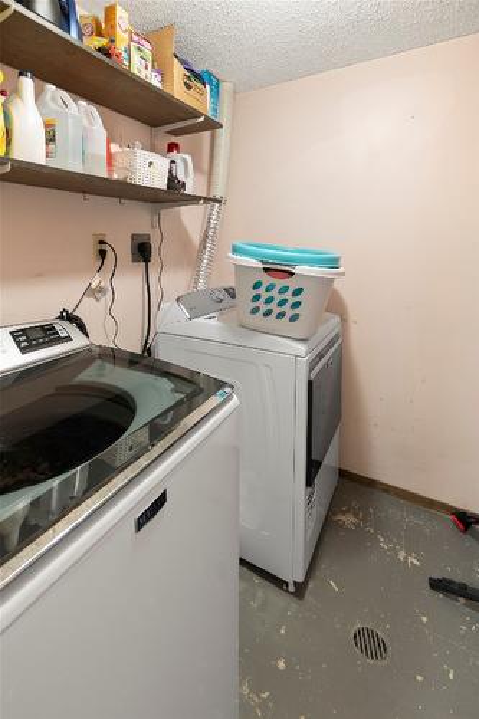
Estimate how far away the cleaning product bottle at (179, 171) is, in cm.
169.4
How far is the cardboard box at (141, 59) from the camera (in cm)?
134.4
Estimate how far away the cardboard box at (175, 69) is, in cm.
150.8
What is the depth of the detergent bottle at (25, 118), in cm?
103.5
